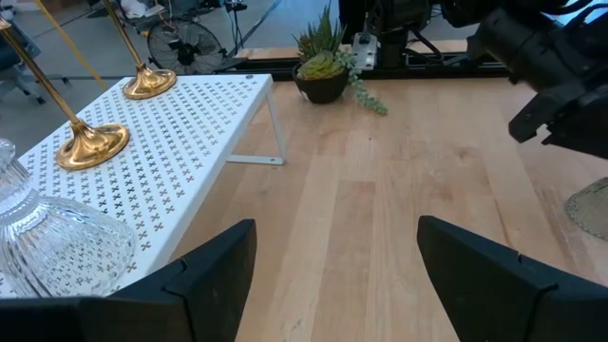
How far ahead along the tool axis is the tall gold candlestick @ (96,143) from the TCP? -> 18 cm
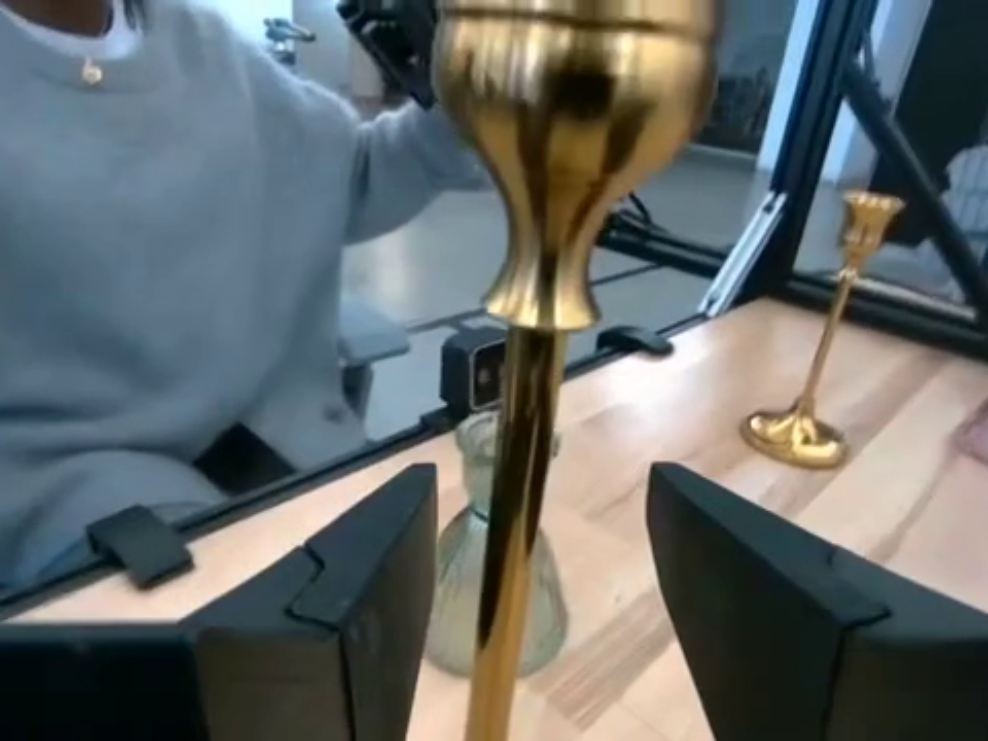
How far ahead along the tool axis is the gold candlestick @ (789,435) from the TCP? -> 29 cm
